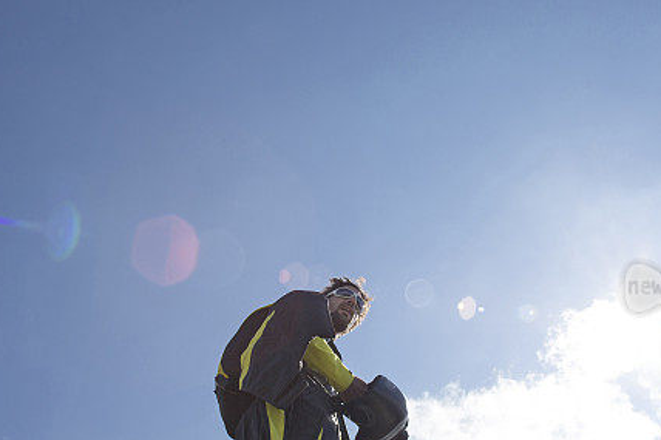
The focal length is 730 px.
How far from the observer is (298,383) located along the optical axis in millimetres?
3879

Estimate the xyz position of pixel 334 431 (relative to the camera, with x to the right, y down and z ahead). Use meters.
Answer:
(0.02, 1.15, 3.83)

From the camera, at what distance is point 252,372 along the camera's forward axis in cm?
388

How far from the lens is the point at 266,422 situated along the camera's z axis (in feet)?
12.6

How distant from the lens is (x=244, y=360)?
13.3 ft

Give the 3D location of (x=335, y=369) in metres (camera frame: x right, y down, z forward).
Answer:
(0.03, 0.86, 4.01)

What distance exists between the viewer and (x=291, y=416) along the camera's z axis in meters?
3.82

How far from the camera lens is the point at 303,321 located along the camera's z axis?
3.91 metres

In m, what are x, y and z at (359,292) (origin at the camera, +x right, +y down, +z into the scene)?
(0.19, 0.51, 4.82)

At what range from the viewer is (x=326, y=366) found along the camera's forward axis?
13.2ft

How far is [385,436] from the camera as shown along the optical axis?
406cm

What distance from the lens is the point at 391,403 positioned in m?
4.04
